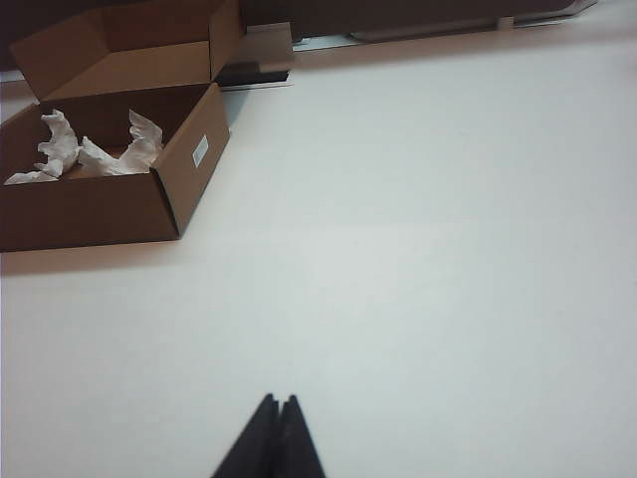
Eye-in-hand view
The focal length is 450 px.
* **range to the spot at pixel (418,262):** 29.8 cm.
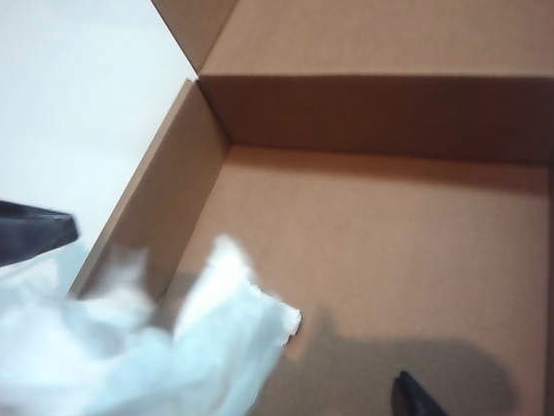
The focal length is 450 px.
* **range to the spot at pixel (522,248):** 21.3 cm.
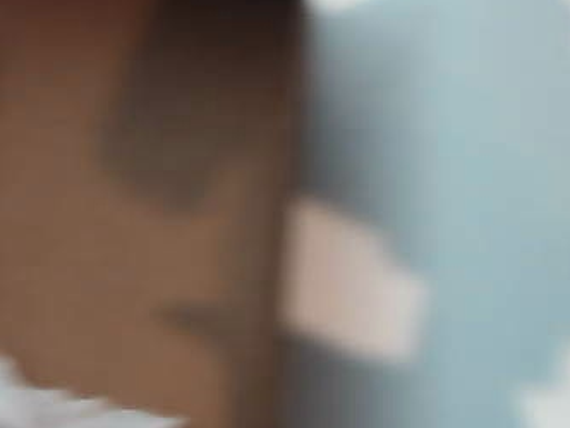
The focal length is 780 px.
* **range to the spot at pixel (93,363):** 17.6 cm.
